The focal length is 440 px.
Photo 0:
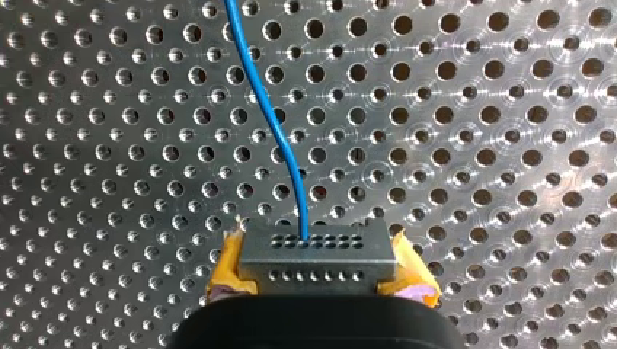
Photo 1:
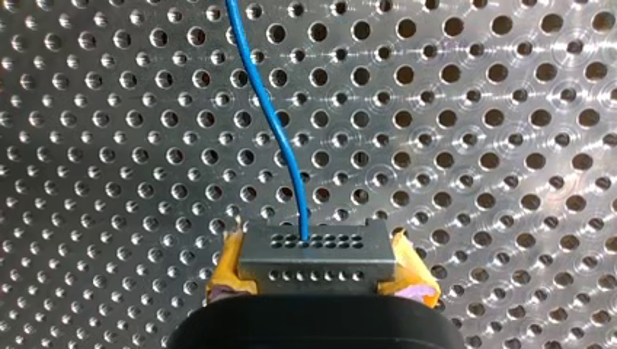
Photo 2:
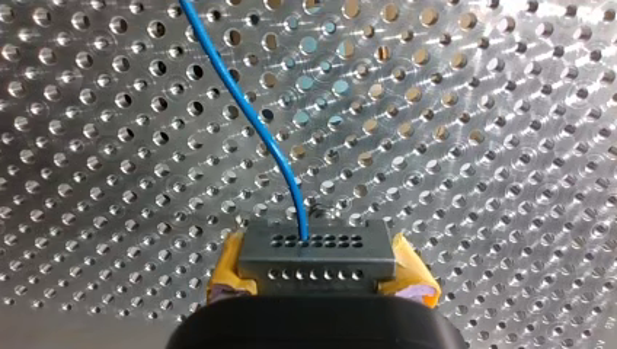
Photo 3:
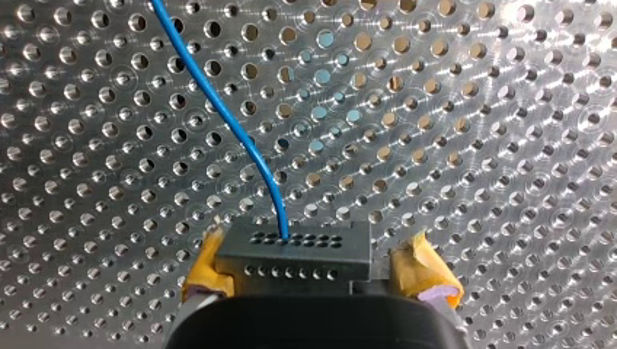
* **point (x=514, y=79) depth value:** 23.7 centimetres
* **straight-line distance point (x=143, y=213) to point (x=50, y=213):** 6.0 centimetres
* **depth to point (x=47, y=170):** 26.9 centimetres
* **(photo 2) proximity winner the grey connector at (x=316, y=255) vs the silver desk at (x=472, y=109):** the grey connector
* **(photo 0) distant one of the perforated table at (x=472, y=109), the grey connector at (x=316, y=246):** the perforated table
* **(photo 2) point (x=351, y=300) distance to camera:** 9.3 centimetres
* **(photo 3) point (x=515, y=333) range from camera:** 29.8 centimetres
